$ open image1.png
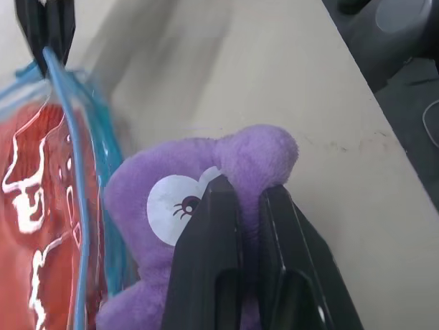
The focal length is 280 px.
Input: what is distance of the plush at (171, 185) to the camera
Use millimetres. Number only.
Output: 98
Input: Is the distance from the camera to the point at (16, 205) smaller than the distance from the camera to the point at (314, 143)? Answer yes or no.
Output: yes
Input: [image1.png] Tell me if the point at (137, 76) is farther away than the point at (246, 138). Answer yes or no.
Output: yes
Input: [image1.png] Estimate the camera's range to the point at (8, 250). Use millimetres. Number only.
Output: 149
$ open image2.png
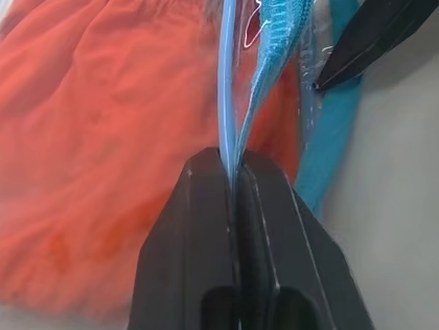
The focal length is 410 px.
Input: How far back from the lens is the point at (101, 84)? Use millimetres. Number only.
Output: 148
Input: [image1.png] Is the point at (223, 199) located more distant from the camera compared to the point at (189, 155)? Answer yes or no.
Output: no
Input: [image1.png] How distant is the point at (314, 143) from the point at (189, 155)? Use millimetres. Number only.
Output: 118
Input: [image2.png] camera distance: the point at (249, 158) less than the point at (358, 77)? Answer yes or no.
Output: yes
